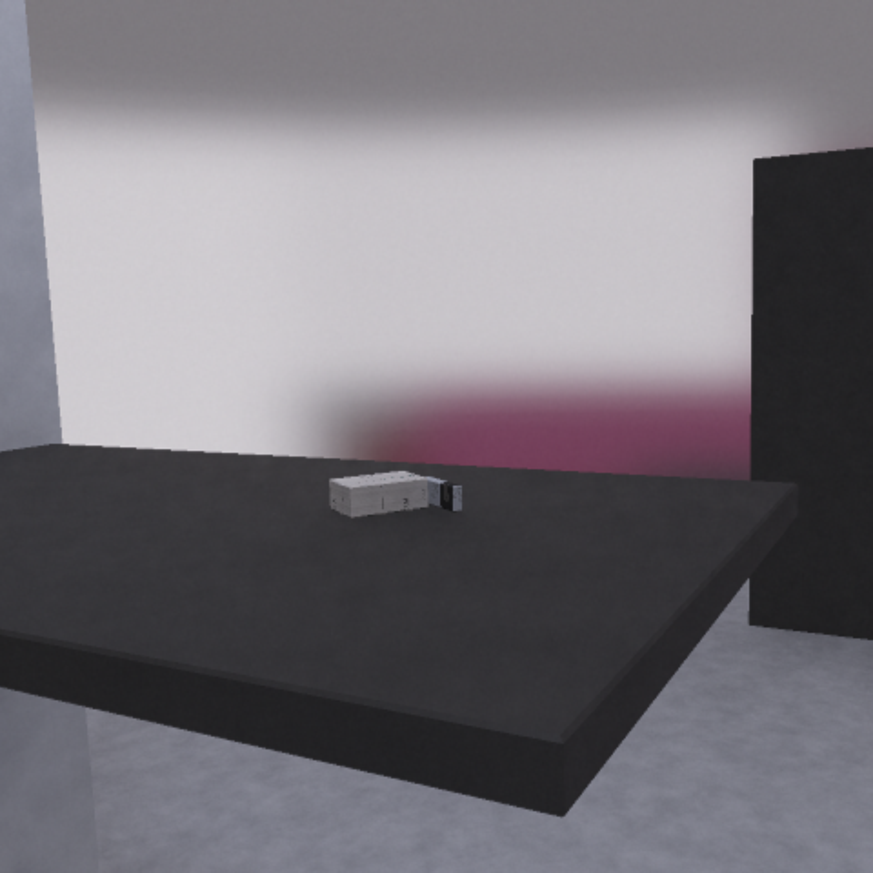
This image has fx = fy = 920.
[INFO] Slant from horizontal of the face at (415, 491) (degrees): 90
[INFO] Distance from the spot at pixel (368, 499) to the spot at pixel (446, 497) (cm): 5.8
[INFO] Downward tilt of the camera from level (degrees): 7
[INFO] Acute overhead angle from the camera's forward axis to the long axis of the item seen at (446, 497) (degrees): 28
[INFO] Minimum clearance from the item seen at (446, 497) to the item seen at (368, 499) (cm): 0.6
